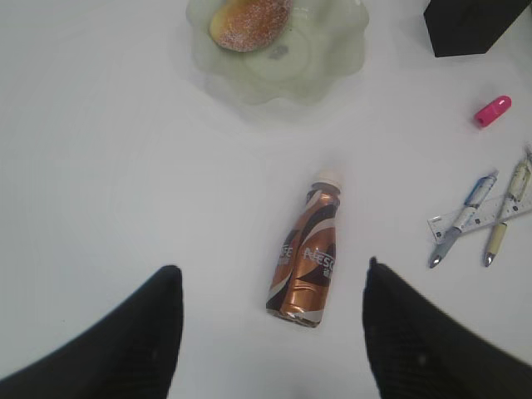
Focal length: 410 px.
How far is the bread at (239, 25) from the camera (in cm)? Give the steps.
True size ≈ 9.2 cm
Opposite edges: (210, 25), (285, 25)
Size in the image = 285 − 210 = 75 px
Distance from the camera = focal length × true size / size in the image = 410 × 9.2 / 75 = 50.3 cm
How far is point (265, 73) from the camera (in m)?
0.53
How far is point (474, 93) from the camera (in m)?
0.53
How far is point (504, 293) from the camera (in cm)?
45.8
